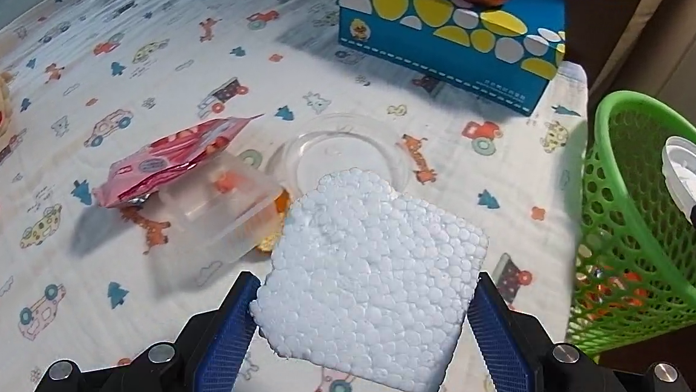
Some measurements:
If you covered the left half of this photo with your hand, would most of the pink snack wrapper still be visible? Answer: no
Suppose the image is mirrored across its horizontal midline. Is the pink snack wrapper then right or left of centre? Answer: left
